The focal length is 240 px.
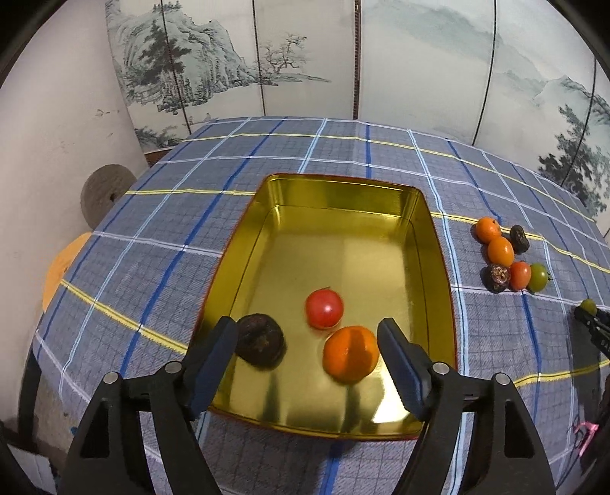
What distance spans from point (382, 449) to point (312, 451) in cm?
5.2

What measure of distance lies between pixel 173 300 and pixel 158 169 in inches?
13.58

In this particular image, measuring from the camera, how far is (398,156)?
37.3cm

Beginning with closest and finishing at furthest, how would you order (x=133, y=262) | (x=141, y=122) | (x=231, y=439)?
1. (x=231, y=439)
2. (x=133, y=262)
3. (x=141, y=122)

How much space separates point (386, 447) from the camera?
0.401 ft

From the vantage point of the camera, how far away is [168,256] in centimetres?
24.4

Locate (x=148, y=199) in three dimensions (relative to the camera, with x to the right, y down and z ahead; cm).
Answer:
(-26.8, -9.8, 32.6)

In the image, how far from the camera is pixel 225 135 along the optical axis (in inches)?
18.41

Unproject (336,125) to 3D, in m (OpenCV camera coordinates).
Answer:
(0.070, -0.302, 0.471)

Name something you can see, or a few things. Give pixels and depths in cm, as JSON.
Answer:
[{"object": "gold-lined rectangular metal tin", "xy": [414, 213], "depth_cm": 24.5}, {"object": "glossy orange tangerine", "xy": [351, 354], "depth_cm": 14.3}, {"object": "dark brown wrinkled fruit", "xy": [260, 345], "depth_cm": 15.5}, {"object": "round red tomato", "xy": [324, 308], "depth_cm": 17.2}]

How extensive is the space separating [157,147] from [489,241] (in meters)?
1.750

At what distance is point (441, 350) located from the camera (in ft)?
0.464

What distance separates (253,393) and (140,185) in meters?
0.432

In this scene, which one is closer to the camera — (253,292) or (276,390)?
(276,390)

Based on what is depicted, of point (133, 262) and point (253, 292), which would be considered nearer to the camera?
point (253, 292)

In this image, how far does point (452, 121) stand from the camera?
2.110 feet

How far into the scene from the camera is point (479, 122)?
1.947 feet

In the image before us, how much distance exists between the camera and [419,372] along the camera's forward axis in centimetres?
6.9
